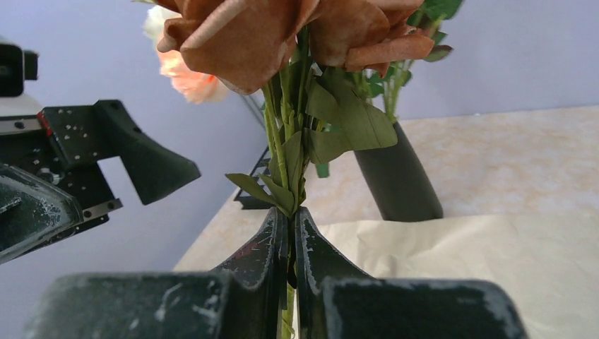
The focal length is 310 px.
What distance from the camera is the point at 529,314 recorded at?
0.364 meters

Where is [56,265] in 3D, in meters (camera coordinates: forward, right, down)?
(0.667, -0.537, 0.207)

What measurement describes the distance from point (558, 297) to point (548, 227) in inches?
3.98

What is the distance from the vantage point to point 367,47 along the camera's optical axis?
10.3cm

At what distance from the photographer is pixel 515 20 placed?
0.504m

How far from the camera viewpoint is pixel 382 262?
499 millimetres

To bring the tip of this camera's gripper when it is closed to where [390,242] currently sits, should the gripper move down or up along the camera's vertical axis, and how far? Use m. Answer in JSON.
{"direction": "down", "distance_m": 0.095}

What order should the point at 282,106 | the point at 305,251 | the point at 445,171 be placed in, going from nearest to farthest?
the point at 305,251 → the point at 282,106 → the point at 445,171

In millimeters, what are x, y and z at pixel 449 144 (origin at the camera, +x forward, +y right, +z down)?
(628, 310, -56)

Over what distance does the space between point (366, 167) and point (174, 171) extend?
27.8 centimetres

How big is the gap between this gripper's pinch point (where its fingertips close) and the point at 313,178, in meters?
0.624

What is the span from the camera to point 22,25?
611 millimetres

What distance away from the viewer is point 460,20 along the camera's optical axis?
54.8cm

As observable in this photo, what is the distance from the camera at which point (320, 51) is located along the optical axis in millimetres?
105

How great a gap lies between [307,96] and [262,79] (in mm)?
27

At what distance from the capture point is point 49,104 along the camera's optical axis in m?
0.646

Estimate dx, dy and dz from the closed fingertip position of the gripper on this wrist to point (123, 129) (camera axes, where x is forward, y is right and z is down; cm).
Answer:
(10.4, -14.3, -5.5)

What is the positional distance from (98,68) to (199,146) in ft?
1.020

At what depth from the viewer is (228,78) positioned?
0.295 feet

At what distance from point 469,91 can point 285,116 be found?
0.642 meters

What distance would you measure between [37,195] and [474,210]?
1.790 feet

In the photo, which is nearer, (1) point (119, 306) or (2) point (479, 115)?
(1) point (119, 306)

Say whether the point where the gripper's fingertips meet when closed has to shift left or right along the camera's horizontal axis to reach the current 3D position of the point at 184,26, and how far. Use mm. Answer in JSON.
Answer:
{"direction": "left", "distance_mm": 28}

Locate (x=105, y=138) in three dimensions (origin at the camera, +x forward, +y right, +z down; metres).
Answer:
(0.265, -0.170, -0.029)

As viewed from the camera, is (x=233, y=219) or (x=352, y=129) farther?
(x=233, y=219)

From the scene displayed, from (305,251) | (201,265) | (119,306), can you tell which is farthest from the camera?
(201,265)

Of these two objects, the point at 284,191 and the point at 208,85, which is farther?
the point at 208,85
